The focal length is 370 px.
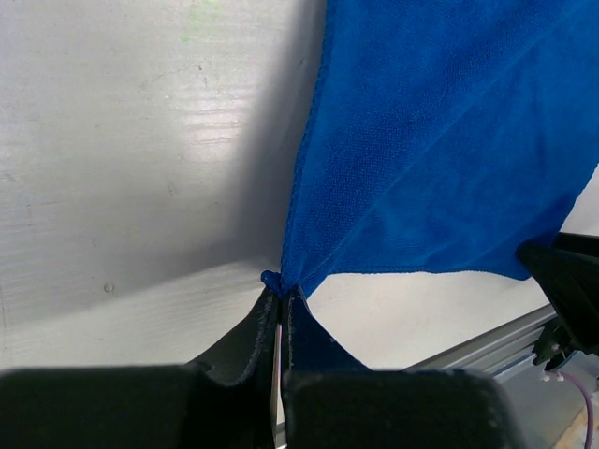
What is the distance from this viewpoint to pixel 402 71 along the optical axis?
145 mm

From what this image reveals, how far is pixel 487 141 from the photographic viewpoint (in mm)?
193

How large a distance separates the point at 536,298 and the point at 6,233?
42.2 cm

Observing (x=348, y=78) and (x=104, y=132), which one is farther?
(x=348, y=78)

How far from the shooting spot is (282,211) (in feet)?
0.54

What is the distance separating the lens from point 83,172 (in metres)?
0.12

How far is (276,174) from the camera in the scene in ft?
0.50

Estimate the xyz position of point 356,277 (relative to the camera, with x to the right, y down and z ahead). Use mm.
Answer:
(29, 29, 211)

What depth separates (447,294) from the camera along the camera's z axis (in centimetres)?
27.3

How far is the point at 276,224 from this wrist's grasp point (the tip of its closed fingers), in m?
0.03

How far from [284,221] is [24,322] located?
107mm

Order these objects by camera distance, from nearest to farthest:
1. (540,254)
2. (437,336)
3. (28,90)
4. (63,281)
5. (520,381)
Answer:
(28,90), (63,281), (540,254), (437,336), (520,381)

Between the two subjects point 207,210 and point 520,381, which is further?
point 520,381

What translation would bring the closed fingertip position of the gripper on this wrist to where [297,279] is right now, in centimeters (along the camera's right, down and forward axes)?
(0.5, -0.2, 1.0)

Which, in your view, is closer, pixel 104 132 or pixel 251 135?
pixel 104 132

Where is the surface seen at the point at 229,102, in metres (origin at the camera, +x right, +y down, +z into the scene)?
(-0.027, -0.045, 0.129)

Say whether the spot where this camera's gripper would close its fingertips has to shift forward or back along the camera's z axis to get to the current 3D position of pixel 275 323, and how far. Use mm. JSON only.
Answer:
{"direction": "back", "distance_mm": 46}

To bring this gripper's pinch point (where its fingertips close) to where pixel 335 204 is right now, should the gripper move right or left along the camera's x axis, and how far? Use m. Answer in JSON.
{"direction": "right", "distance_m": 0.021}

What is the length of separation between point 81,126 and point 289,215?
80 mm

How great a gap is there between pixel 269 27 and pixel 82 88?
2.45 inches

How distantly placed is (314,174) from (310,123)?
20 mm

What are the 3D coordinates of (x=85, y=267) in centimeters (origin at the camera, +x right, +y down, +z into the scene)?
(-8.1, 1.5, 13.4)

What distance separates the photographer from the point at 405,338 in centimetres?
27.7

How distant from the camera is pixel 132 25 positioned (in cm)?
10.5

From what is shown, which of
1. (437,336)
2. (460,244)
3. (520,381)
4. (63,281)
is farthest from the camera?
(520,381)

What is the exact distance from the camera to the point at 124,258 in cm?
13.9

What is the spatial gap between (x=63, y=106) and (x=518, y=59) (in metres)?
0.19
